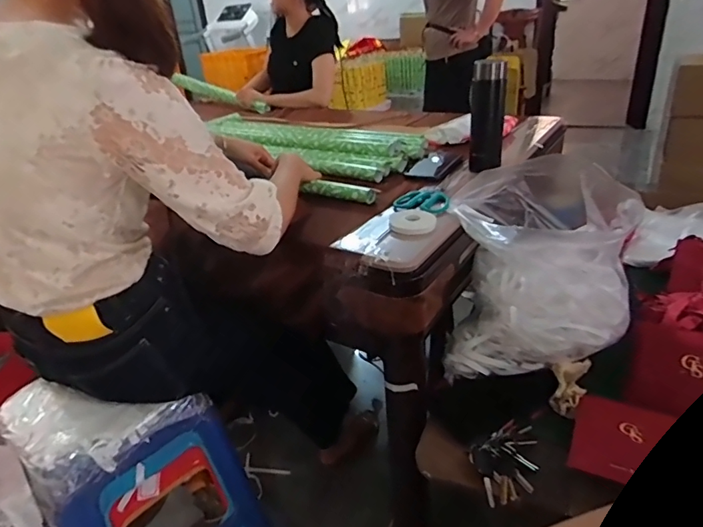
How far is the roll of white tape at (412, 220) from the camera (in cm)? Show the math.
Endpoints: (388, 222), (436, 222)
Physical span: about 7.7 cm
Span in pixels = 436 - 388 = 48 px
Focal length: about 480 px
Distance = focal length * physical span / span in pixels = 480 * 7.7 / 48 = 77.0 cm
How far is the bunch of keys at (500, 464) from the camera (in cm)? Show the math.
Endpoints: (502, 426), (531, 493)
Physical span: about 10.3 cm
Span in pixels = sqrt((531 - 502)^2 + (493 - 426)^2) = 73 px
Distance = focal length * physical span / span in pixels = 480 * 10.3 / 73 = 67.7 cm
